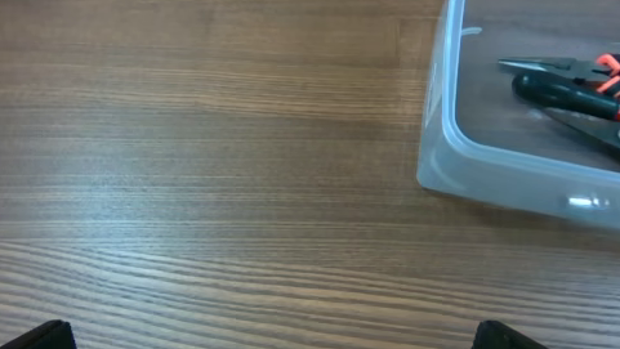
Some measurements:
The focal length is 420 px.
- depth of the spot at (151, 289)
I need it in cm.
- 28.9 centimetres
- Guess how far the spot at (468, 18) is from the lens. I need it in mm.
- 375 millimetres
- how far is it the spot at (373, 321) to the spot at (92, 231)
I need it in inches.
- 8.5 inches
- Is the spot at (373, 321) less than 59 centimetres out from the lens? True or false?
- true
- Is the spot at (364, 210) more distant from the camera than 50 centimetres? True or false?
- false
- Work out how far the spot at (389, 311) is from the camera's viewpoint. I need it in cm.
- 29.0 centimetres
